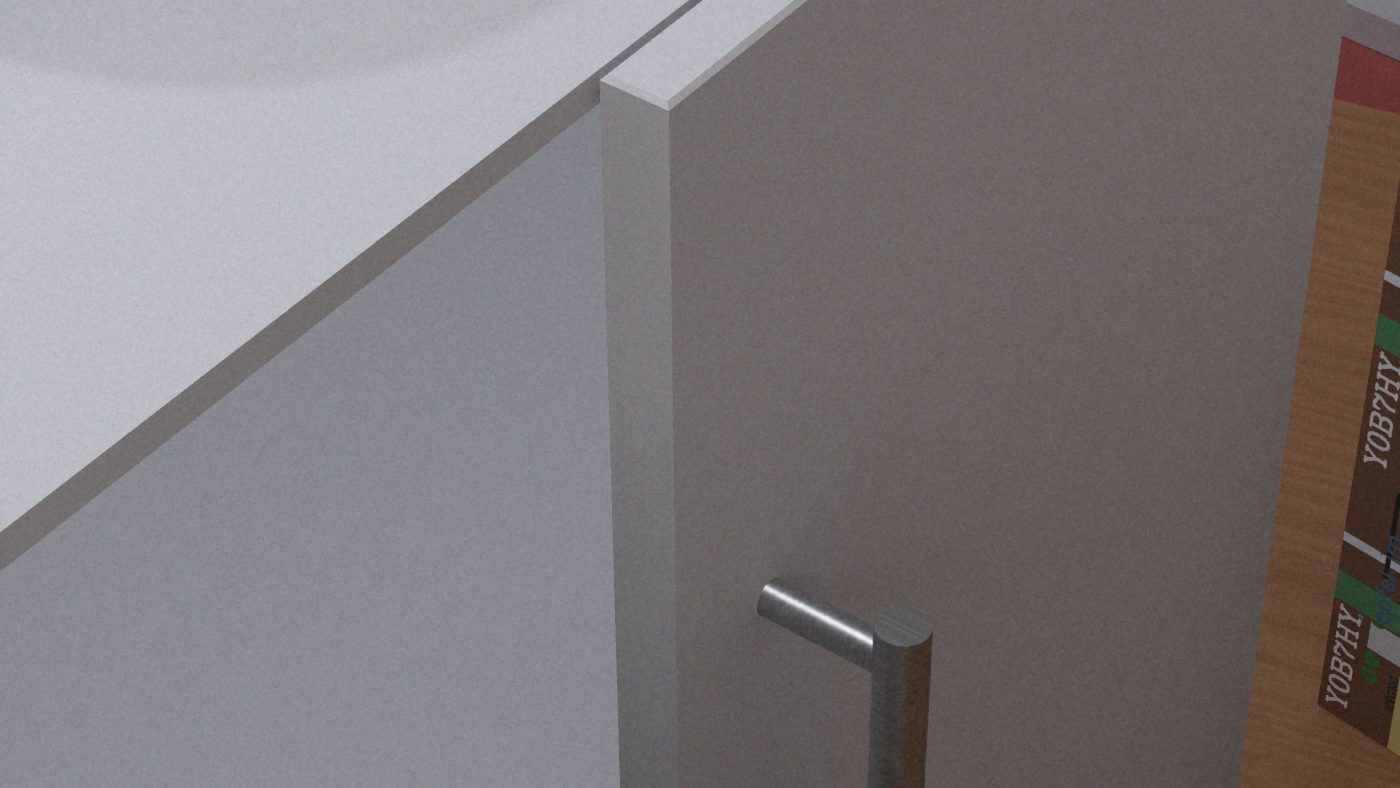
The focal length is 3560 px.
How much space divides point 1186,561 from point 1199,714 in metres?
0.07

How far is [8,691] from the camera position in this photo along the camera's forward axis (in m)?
0.73

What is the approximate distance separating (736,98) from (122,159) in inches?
3.95

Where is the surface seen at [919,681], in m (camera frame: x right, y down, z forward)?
(0.040, 0.053, 0.652)

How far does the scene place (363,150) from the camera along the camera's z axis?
55.7 centimetres

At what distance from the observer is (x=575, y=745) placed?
716 millimetres

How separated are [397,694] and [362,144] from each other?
19.7 centimetres

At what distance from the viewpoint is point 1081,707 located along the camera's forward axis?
835mm

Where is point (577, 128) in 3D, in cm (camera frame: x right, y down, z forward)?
(-3.0, -6.5, 87.1)

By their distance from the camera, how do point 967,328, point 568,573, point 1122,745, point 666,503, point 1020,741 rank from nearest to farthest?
point 666,503 < point 967,328 < point 568,573 < point 1020,741 < point 1122,745

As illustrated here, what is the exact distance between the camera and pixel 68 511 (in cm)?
50.2

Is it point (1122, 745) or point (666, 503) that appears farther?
point (1122, 745)

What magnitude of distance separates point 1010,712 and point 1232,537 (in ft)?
0.35

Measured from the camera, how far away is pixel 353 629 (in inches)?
29.16

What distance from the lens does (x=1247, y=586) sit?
0.90 meters

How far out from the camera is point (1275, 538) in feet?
3.41

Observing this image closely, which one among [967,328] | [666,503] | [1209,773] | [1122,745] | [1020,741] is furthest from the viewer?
[1209,773]

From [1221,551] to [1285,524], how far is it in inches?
6.99

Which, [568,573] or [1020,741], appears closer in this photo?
[568,573]

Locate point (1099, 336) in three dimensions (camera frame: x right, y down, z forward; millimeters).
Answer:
(84, -12, 752)

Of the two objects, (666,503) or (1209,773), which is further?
(1209,773)

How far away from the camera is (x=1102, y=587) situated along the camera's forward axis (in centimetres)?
81.4

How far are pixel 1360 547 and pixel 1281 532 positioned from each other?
0.324ft
